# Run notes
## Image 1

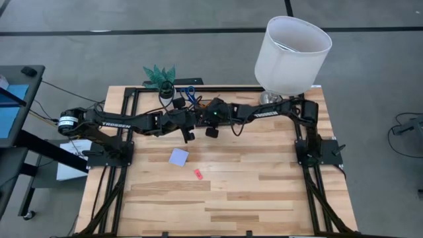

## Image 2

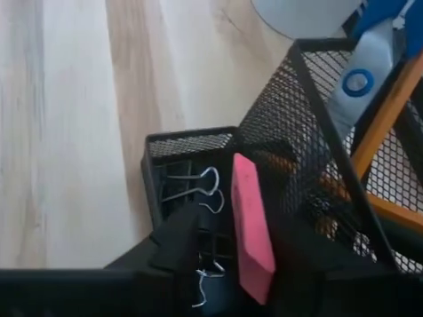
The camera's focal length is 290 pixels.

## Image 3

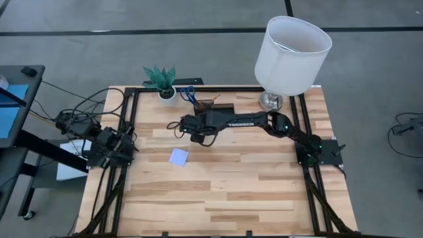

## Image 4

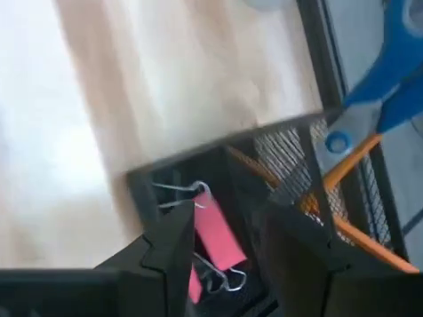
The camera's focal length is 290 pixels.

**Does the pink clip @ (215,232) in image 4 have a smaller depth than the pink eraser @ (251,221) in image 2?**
no

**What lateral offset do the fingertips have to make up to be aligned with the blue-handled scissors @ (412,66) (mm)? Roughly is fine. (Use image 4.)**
right by 76mm

